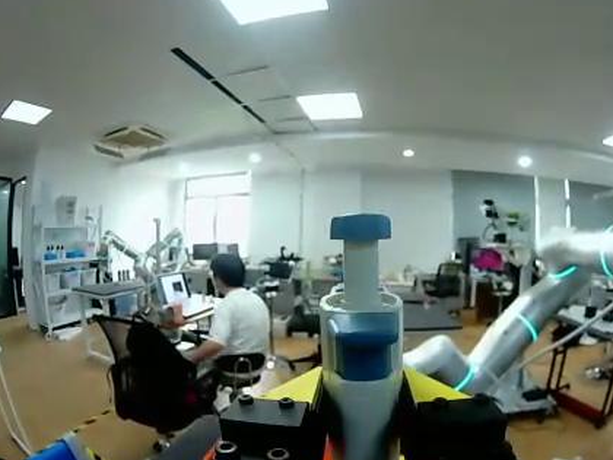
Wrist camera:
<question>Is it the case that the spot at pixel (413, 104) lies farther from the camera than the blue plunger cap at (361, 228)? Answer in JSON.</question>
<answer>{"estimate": true}</answer>
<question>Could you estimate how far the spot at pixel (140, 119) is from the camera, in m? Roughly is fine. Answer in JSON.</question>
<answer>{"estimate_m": 3.12}</answer>
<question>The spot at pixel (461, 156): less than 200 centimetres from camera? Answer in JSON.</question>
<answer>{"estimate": false}</answer>
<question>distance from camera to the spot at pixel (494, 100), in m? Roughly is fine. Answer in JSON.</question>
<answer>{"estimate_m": 2.40}</answer>
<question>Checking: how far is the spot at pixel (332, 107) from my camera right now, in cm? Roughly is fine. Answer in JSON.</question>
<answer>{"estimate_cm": 303}</answer>
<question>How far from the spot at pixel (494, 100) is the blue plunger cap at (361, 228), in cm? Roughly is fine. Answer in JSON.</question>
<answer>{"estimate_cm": 317}</answer>
